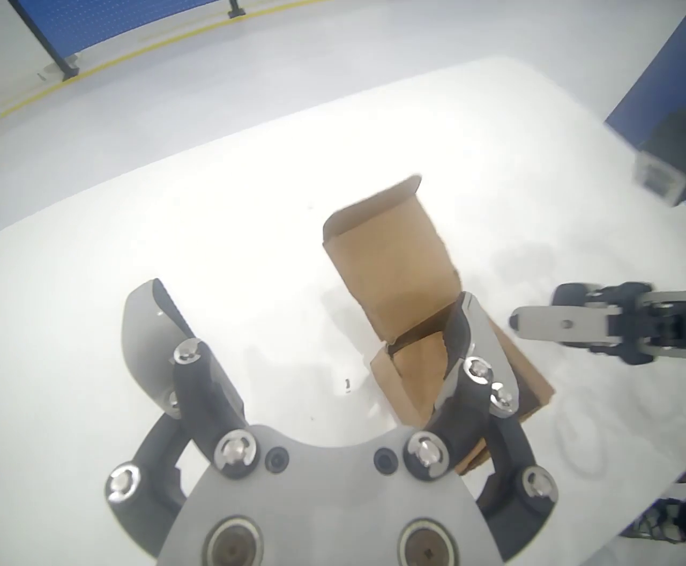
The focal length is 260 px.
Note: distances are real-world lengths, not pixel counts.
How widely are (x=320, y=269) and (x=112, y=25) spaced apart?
3.426 meters

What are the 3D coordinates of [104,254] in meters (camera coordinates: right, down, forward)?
(-0.291, -0.036, 0.312)

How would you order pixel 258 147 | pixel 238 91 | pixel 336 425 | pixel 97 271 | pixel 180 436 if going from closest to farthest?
pixel 180 436, pixel 336 425, pixel 97 271, pixel 258 147, pixel 238 91

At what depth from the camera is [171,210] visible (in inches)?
13.11

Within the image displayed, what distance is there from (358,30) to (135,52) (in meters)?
1.995

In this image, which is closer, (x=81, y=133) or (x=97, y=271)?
(x=97, y=271)

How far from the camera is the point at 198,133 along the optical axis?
1526mm

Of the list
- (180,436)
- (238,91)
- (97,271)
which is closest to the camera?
(180,436)

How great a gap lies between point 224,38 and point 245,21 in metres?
0.325

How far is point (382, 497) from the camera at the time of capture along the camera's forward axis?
0.168 ft

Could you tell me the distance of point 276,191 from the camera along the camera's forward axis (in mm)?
333

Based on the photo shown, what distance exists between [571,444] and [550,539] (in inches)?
3.05

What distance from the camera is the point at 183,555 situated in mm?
43

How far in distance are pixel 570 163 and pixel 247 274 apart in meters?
0.448

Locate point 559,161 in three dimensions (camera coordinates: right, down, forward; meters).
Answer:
(0.308, -0.166, 0.329)

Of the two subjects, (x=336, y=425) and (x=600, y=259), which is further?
(x=600, y=259)

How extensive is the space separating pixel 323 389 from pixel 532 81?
0.580 meters

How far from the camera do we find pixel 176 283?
0.289 metres

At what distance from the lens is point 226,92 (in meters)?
1.674

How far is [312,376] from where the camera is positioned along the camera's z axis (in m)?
0.241

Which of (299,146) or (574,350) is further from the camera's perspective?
(299,146)

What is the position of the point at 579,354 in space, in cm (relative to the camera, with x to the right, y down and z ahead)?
(23.7, 6.9, 23.3)

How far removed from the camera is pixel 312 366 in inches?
9.64
